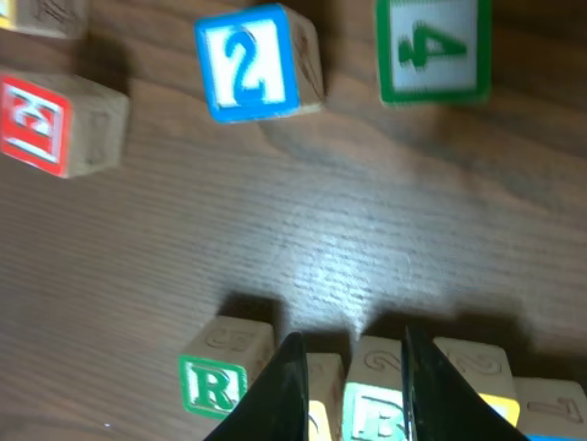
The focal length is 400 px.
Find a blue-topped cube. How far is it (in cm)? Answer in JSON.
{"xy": [257, 42], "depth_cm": 11.6}
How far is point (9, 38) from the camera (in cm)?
16.7
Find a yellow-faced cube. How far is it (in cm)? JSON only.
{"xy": [479, 360], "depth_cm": 15.2}
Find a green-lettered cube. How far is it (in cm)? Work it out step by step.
Location: (434, 32)
Endpoints: (377, 52), (491, 52)
Span in pixels = 491 - 377 = 114 px
Actual span ≈ 3.0 cm
Depth = focal length × actual span / span in pixels = 400 × 3.0 / 114 = 10.5 cm
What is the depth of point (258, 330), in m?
0.177
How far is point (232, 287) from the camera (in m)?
0.181
